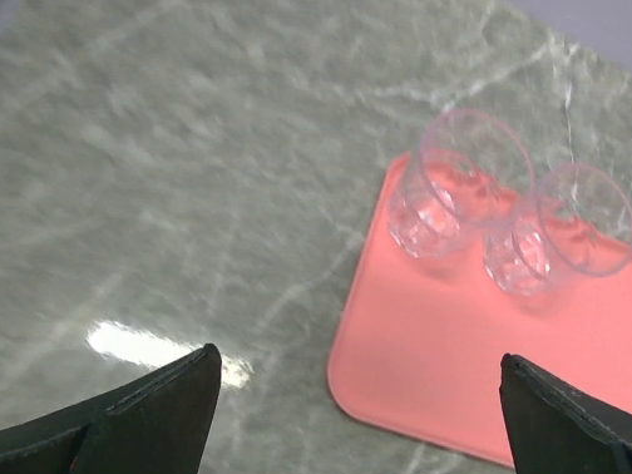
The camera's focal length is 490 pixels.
The pink tray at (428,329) sits 23.3 centimetres from the gripper's fingertips.
